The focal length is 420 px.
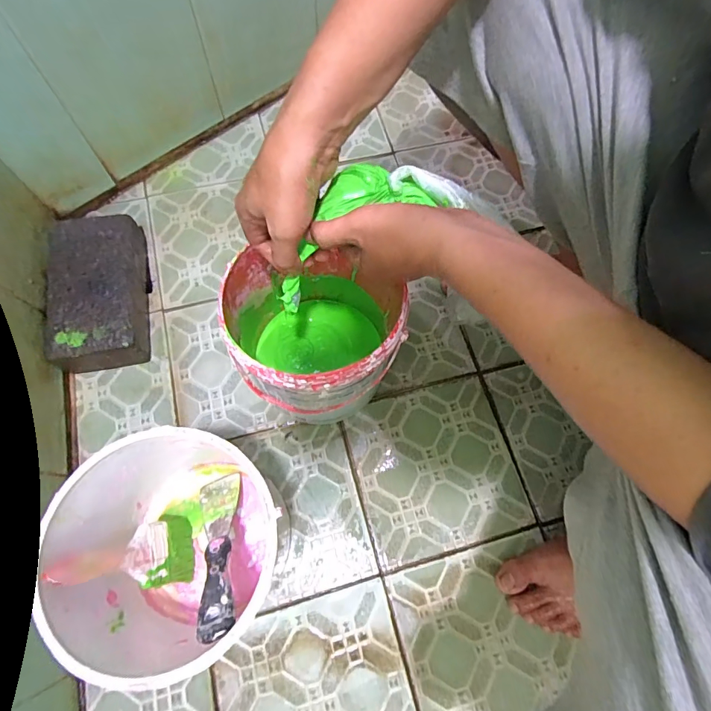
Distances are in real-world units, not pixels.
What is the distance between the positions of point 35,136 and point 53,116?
0.034 metres

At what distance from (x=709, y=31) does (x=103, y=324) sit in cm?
63.6

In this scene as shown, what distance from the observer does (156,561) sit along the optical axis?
0.429 metres

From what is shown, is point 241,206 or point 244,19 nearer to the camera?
point 241,206

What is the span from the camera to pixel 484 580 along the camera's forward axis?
0.501 metres

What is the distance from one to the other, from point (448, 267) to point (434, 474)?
33.2 centimetres

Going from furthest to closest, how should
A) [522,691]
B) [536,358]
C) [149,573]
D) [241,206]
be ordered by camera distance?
[522,691] → [149,573] → [241,206] → [536,358]

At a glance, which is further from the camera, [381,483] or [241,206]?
[381,483]

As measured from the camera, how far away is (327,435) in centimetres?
55.3

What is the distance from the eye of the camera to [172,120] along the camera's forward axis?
66.3 cm

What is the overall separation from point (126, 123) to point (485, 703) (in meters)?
0.876

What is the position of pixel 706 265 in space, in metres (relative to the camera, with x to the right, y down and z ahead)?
(0.199, -0.051, 0.240)

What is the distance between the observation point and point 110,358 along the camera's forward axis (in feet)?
1.797

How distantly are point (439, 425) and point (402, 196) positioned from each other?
0.315m

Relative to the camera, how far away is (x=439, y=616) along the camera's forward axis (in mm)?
487

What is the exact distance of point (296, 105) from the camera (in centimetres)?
28.3

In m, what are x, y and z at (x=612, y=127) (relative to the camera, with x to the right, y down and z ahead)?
(0.184, -0.163, 0.304)

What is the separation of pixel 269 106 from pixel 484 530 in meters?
0.757

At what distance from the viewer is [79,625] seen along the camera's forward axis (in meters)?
0.340

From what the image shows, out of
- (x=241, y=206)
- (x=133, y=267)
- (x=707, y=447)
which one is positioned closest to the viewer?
(x=707, y=447)

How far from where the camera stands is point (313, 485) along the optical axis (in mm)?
532

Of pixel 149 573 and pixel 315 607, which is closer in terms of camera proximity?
pixel 149 573

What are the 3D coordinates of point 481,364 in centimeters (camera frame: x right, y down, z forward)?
(17.7, 1.3, 59.9)
